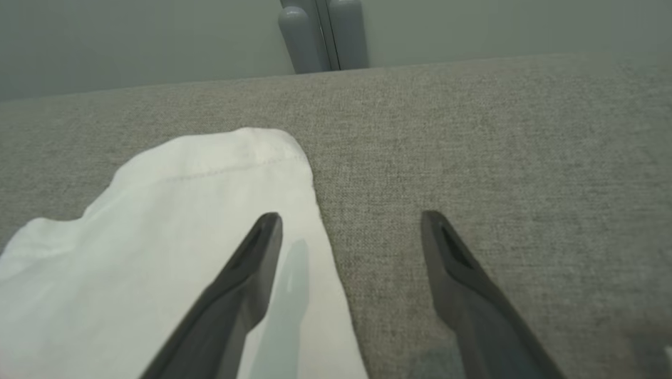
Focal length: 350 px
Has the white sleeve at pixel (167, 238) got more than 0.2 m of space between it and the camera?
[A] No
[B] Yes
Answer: [A] No
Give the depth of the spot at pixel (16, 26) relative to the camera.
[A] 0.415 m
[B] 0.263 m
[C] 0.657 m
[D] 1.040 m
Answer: [A] 0.415 m
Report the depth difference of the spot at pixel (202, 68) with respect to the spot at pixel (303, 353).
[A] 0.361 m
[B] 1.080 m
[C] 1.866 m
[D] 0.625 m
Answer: [A] 0.361 m
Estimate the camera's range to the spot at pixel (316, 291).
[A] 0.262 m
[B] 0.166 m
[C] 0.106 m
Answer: [C] 0.106 m
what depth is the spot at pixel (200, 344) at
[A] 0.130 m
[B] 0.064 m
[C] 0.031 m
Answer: [B] 0.064 m
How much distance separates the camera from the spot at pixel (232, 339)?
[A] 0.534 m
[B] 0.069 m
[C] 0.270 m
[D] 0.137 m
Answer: [B] 0.069 m
